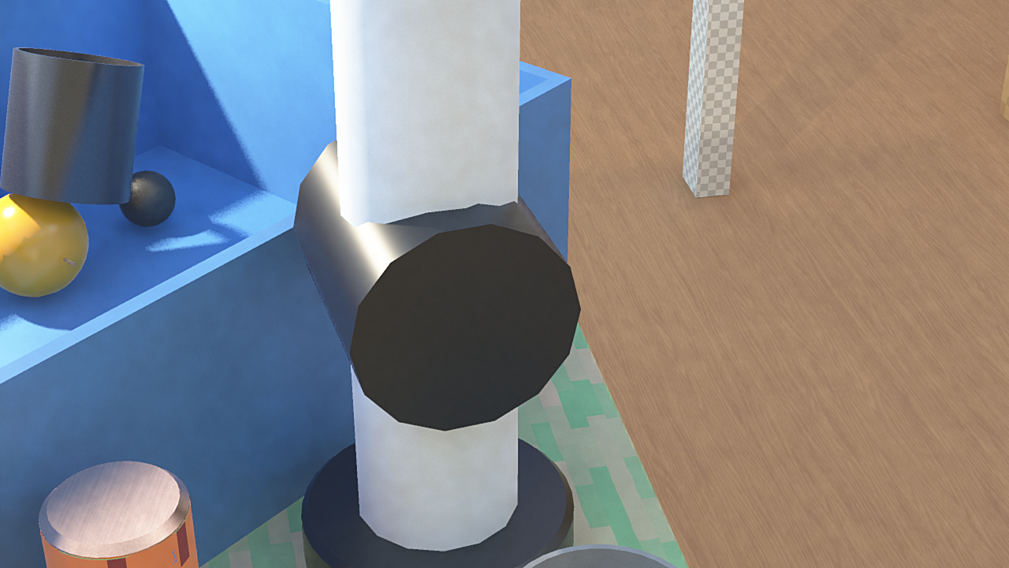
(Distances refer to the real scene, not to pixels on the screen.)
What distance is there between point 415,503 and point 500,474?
0.149 feet

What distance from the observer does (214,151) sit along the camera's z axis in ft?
4.129

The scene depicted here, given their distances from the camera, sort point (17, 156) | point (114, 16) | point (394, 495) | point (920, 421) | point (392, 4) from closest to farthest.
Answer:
point (392, 4) → point (394, 495) → point (17, 156) → point (114, 16) → point (920, 421)

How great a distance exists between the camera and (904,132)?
309.2 cm

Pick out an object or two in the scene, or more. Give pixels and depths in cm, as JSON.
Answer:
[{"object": "mug", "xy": [71, 126], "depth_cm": 105.3}]

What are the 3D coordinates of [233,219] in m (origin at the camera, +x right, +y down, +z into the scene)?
(-0.194, -0.046, 1.201)

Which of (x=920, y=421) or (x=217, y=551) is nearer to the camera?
(x=217, y=551)

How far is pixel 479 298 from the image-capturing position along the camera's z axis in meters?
0.753

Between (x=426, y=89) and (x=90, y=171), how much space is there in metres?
0.418

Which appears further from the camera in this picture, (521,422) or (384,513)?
(521,422)

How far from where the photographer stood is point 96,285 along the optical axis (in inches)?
44.31

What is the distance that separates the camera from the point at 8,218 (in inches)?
42.22

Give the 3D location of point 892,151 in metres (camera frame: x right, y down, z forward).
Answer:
(0.701, -0.240, 3.030)

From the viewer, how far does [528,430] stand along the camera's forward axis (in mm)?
992

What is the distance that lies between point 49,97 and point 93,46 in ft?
0.579

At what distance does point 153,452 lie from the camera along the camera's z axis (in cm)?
83.1

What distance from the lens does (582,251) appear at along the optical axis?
8.955ft

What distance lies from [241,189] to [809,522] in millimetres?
1144
